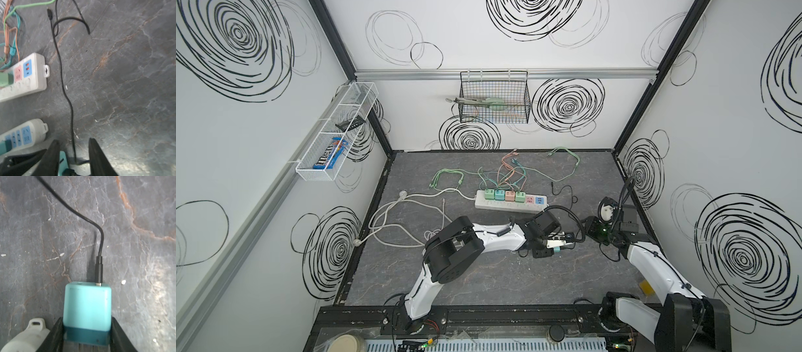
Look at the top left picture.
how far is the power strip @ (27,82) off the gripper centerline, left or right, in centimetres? left: 10.3 centimetres
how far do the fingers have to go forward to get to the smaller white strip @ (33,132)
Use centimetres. ~8.4 centimetres
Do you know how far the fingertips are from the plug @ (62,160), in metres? ~0.116 metres
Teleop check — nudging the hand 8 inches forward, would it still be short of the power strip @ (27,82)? no
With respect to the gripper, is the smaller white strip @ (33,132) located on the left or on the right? left
